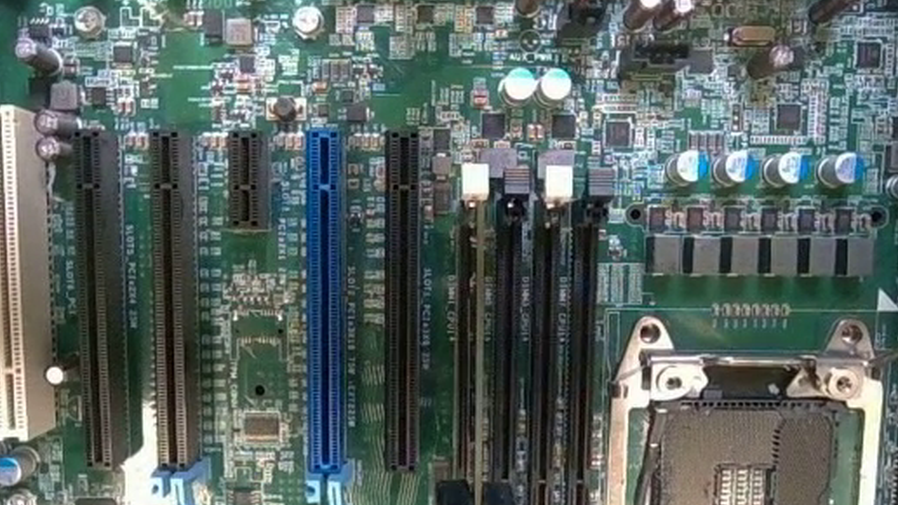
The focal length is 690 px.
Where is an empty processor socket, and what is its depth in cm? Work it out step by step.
Pixel: (749, 488)
Endpoints: (607, 448), (859, 464)
Apparent size = √((859 − 607)² + (464 − 448)²) = 253 px
Real size ≈ 7.1 cm
Distance = focal length × real size ÷ apparent size = 690 × 7.1 ÷ 253 = 19.4 cm
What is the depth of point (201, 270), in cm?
18.5
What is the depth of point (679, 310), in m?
0.186
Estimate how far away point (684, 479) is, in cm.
18.9
